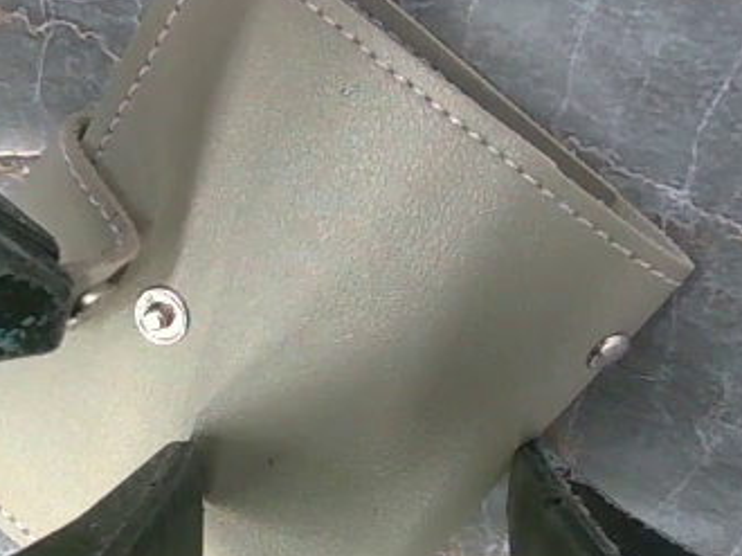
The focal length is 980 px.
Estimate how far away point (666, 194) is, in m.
0.14
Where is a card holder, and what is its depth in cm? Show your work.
Location: (374, 278)
Edge pixels: (53, 150), (477, 505)
Size in pixels = √((477 - 53)² + (505 - 150)²) = 553 px
Actual size ≈ 8.2 cm
Depth = focal length · actual size / size in pixels = 980 · 8.2 / 553 = 14.5 cm
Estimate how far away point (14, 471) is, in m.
0.16
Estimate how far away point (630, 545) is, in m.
0.10
